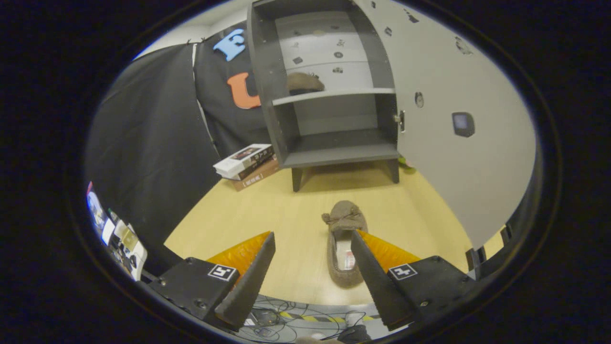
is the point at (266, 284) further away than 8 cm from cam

yes

